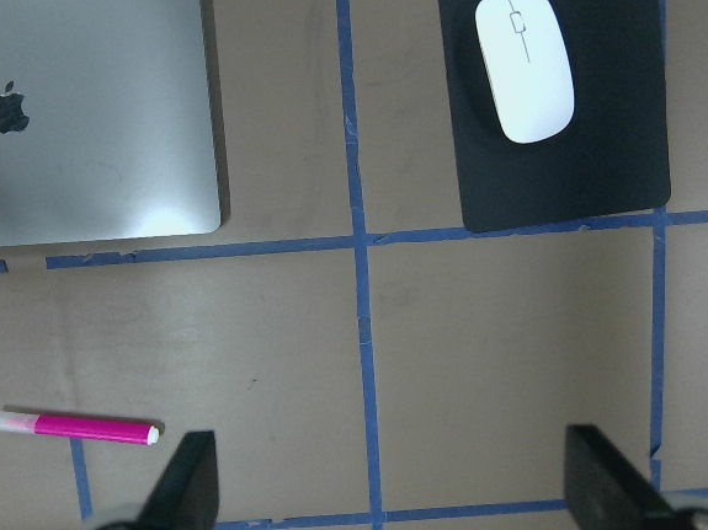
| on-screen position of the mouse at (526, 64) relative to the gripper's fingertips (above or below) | above |
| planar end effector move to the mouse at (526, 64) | right by 4.6 inches, up by 6.2 inches |
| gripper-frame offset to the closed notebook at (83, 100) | left by 8.3 inches, up by 5.3 inches, forward by 11.2 inches |
